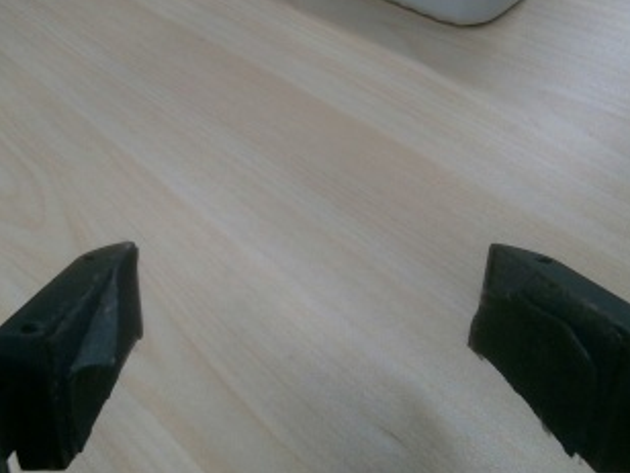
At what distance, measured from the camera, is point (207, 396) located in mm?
134

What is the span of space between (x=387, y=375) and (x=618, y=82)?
0.175 metres

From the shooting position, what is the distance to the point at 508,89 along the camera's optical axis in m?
0.212

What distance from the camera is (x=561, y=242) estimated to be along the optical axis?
166mm

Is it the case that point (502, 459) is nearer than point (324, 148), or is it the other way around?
point (502, 459)

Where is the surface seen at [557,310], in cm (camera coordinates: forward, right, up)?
(8.1, 4.1, -1.3)

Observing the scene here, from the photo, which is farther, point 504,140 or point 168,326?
point 504,140

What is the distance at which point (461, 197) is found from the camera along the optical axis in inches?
6.98

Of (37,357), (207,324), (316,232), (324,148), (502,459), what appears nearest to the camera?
(37,357)

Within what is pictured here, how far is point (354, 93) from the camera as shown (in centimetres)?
21.1

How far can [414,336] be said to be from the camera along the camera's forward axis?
146 millimetres

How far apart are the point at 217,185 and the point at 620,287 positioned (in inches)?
5.77

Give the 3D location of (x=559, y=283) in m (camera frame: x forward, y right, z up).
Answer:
(0.081, 0.042, -0.008)

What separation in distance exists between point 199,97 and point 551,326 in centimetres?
18.2

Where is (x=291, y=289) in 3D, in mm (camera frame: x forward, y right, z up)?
(155, -9, -18)

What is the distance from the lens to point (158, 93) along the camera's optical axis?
0.213 meters

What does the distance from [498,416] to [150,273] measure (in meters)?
0.121

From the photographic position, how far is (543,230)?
0.169 meters

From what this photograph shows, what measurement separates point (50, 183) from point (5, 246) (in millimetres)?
33

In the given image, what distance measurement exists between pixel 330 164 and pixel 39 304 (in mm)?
136

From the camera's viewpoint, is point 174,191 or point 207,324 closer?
point 207,324

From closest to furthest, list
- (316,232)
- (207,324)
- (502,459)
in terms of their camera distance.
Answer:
(502,459), (207,324), (316,232)

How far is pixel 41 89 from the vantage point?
0.709 feet
